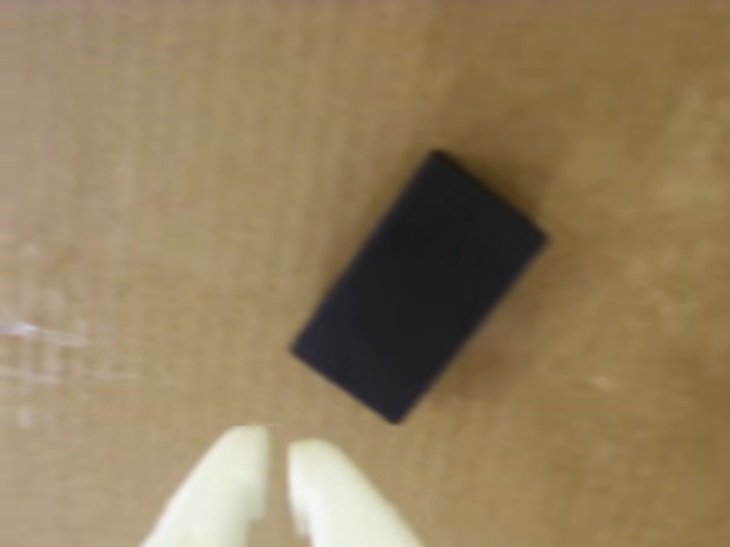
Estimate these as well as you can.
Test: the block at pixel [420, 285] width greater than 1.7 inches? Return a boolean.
False

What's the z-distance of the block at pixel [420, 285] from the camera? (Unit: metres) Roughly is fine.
0.18 metres.

